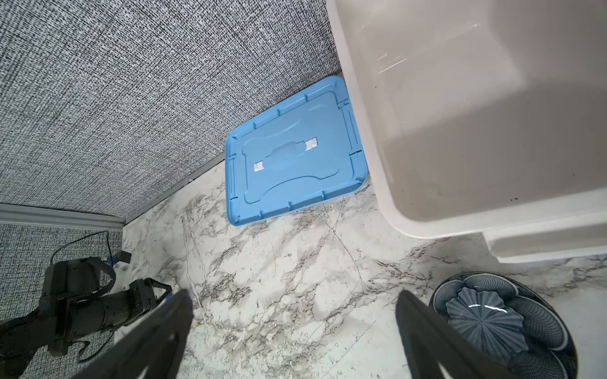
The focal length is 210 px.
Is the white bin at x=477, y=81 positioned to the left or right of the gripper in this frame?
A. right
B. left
A
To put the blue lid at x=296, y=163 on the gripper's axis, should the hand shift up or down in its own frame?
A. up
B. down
B
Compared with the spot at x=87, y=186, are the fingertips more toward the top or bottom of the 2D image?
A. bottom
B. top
A
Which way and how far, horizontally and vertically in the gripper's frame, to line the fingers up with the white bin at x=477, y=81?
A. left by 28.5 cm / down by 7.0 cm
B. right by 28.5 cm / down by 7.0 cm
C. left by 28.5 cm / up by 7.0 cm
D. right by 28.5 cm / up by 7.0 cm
D
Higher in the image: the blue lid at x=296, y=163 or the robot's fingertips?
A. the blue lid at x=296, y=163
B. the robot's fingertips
A
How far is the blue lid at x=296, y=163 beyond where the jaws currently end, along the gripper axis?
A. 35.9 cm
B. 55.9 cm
A
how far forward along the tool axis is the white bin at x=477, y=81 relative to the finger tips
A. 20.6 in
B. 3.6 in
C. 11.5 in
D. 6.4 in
C
